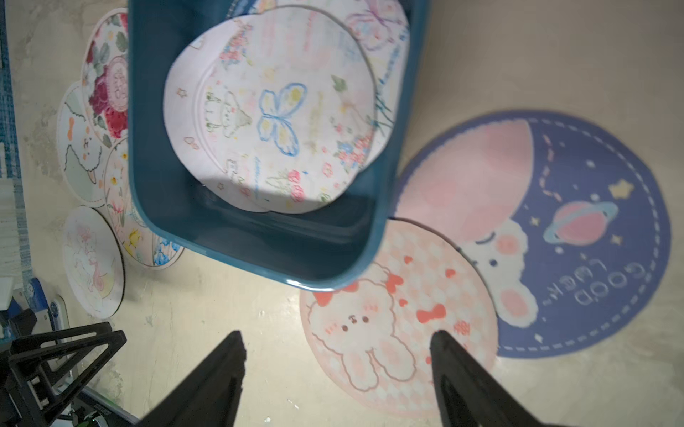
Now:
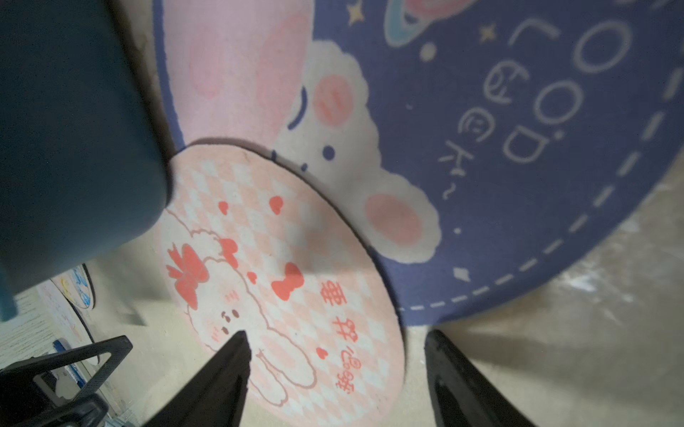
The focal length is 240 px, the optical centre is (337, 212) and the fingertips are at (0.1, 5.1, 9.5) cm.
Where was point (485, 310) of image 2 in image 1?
[543, 357]
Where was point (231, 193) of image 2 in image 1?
[419, 255]
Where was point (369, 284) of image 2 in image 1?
[489, 330]
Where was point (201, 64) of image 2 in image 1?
[436, 191]
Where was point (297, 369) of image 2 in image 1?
[400, 366]
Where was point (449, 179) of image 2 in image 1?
[548, 297]
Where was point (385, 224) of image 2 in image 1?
[509, 304]
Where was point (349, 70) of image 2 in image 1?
[521, 238]
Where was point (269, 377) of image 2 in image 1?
[368, 368]
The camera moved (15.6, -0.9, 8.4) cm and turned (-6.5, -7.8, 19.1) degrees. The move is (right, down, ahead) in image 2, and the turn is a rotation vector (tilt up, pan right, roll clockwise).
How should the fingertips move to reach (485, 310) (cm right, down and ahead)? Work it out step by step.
Match in image 1: (543, 357)
Lens distortion: small
Corrected for the turn = (543, 357) rotated by (6.5, 7.8, -19.1) degrees = (633, 255)
Shift in x = 633 - 485 = 148 px
Pixels from centre = 633 - 337 = 296 px
Depth = (focal length * move right - pixels from centre * move ahead) / shift = (240 * 15.6 - 296 * 8.4) / 148 = (3744 - 2486.4) / 148 = 1257.6 / 148 = 8.5 cm
Right of the camera ≈ 5.2 cm
Down from the camera ≈ 3.2 cm
Offset = (right, down, depth) - fingertips = (5.2, 3.2, 8.5) - (0.1, 5.1, 9.5) = (5.1, -1.9, -1.0) cm
Is that point where the fingertips would close? no
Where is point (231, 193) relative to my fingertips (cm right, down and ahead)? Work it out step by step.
Match in image 1: (419, 255)
Lens distortion: small
Corrected for the turn = (419, 255) rotated by (6.5, 7.8, -19.1) degrees = (462, 193)
Shift in x = 462 - 231 = 231 px
Pixels from centre = 462 - 337 = 125 px
Depth = (focal length * move right - pixels from centre * move ahead) / shift = (240 * 15.6 - 125 * 8.4) / 231 = (3744 - 1050) / 231 = 2694 / 231 = 11.7 cm
Right of the camera = (x - centre x) * depth / focal length = (231 - 337) * 11.7 / 240 = -5.2 cm
Down from the camera = (y - centre y) * depth / focal length = (193 - 212) * 11.7 / 240 = -0.9 cm
Offset = (right, down, depth) - fingertips = (-5.2, -0.9, 11.7) - (0.1, 5.1, 9.5) = (-5.3, -6.0, 2.2) cm
Is that point where the fingertips would close? no
